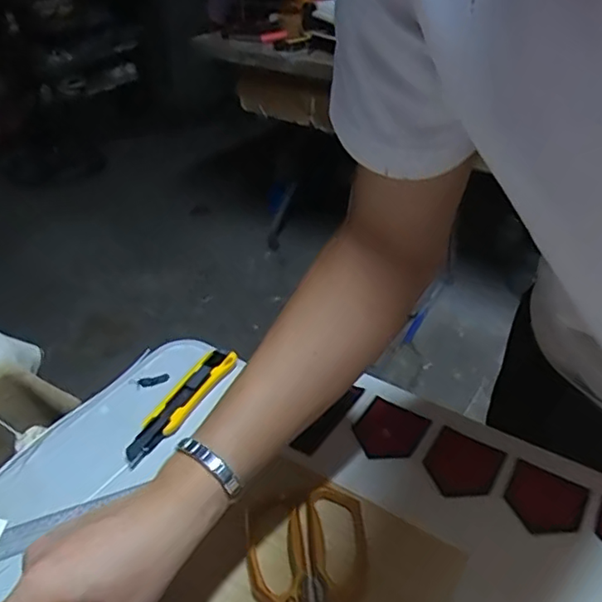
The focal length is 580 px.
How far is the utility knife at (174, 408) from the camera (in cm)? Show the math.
Edge pixels: (234, 351), (127, 466)
True size across the line of sight: about 16.4 cm
Size in the image = sqrt((234 - 127)^2 + (466 - 351)^2) = 157 px
Depth = focal length * true size / size in the image = 580 * 16.4 / 157 = 60.6 cm
